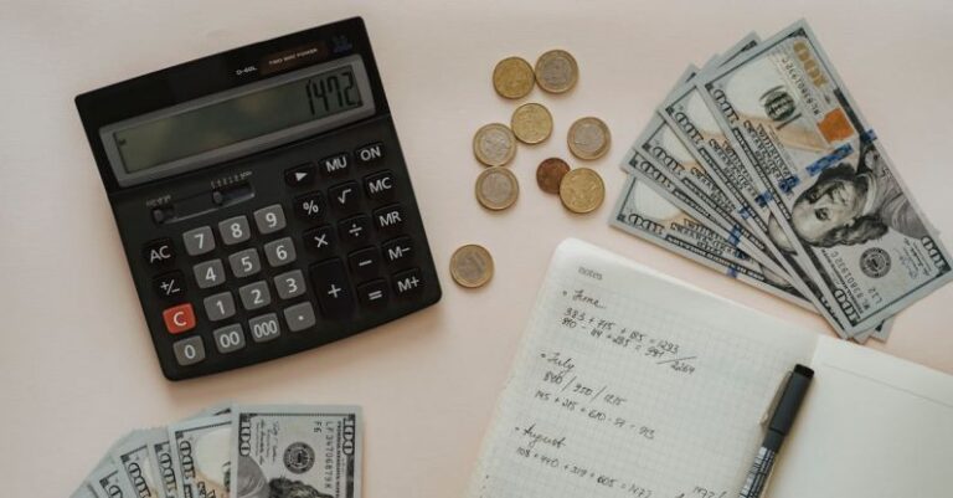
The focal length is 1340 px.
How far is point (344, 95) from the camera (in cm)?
69.9
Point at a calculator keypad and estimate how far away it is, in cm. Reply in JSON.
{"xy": [289, 265], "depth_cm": 69.9}
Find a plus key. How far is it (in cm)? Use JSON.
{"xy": [333, 288], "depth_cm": 69.9}
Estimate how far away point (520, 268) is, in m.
0.719
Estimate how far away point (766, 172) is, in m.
0.719
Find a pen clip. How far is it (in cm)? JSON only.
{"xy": [774, 400], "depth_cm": 71.1}
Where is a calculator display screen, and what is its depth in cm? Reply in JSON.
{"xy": [237, 121], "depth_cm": 69.5}
